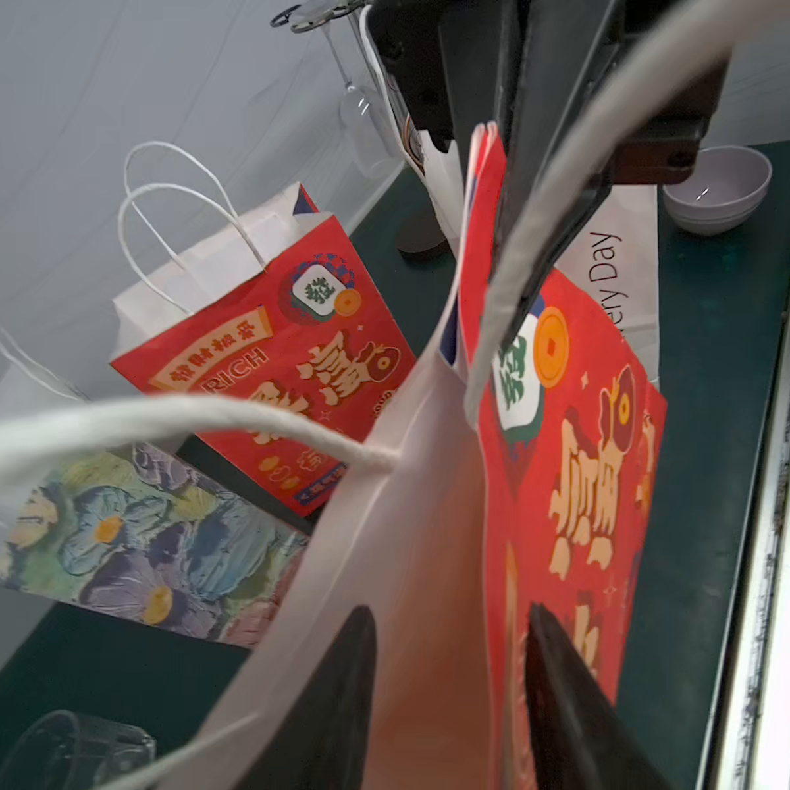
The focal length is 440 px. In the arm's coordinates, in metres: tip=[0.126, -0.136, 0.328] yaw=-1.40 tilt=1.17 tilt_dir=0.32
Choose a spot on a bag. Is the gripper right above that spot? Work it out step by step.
Bag: pixel (289, 336)
Where the gripper would land: (589, 724)
Gap right in the image ~ -0.194 m
Gap up in the image ~ 0.257 m
Image right, in the arm's axes = (cos(yaw), sin(yaw)) = (cos(-1.40), sin(-1.40)) = (0.170, -0.985)
Image up, in the arm's axes = (-sin(yaw), cos(yaw)) = (0.985, 0.170)
Move = gap right * image right + gap up * image up = -0.194 * (0.170, -0.985) + 0.257 * (0.985, 0.170) = (0.220, 0.235) m
New position = tip + move = (0.126, -0.136) + (0.220, 0.235) = (0.346, 0.099) m
Distance to move = sqrt(0.220**2 + 0.235**2) = 0.322 m
Lined up (within 0.02 m)? 0.322 >= 0.02, so no
